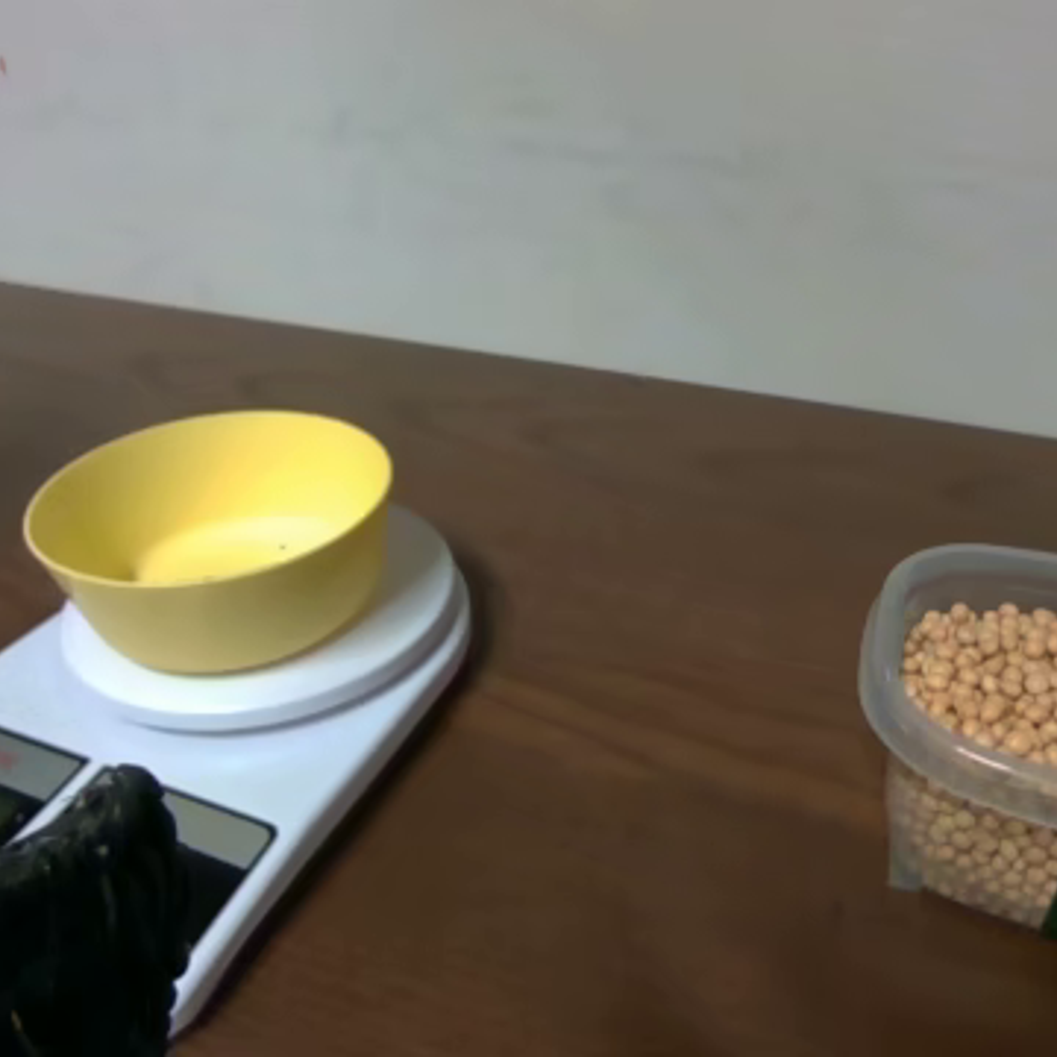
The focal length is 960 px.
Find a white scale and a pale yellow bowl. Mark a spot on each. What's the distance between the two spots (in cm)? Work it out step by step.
White scale: pixel (265, 744), depth ~ 30.7 cm
Pale yellow bowl: pixel (206, 529), depth ~ 36.9 cm
Offset across the image ~ 8.3 cm
Depth offset = 36.9 - 30.7 = 6.2 cm
Straight-line distance = sqrt(offset across the image**2 + depth offset**2) = sqrt(8.3**2 + 6.2**2) = 10.4 cm
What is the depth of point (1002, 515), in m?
0.49
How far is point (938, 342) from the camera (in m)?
0.56
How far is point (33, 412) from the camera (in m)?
0.58
